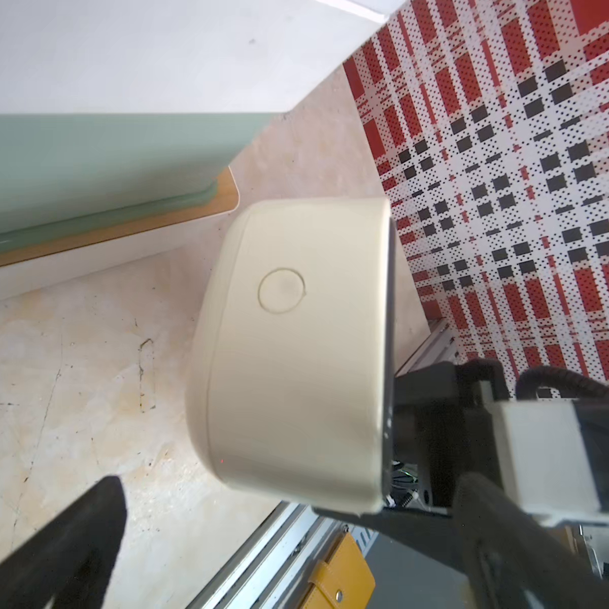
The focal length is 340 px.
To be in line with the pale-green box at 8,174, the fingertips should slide ten centimetres to the left.
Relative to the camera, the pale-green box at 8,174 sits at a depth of twelve centimetres.
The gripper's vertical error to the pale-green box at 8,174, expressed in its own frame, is seven centimetres up.
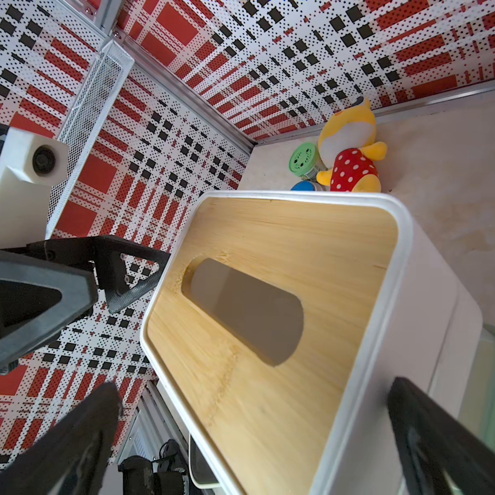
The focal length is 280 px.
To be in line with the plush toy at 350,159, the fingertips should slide seventeen centimetres to the right.
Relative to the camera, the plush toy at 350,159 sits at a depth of forty-six centimetres.
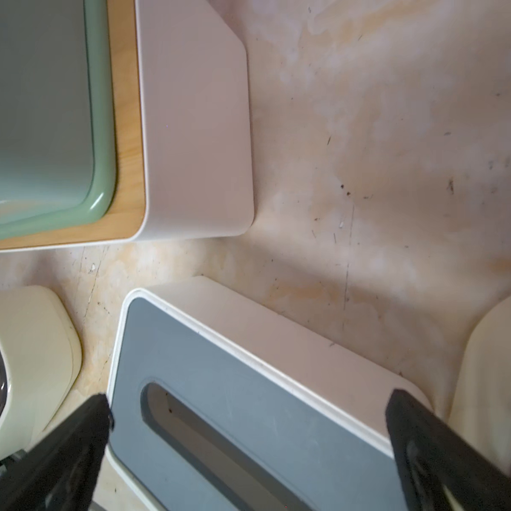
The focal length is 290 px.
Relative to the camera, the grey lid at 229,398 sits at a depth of fifteen centimetres.
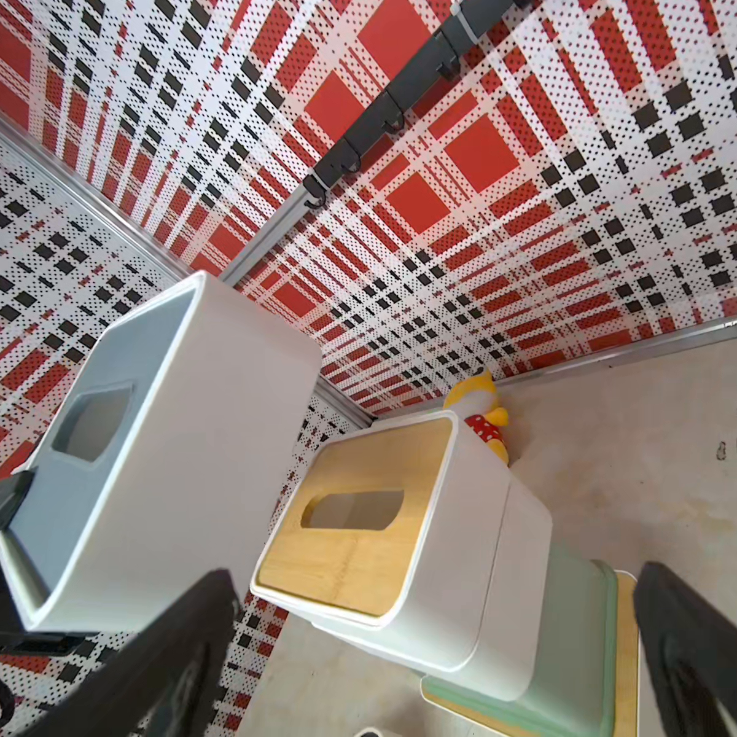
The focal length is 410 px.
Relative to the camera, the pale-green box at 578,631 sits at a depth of thirty centimetres.
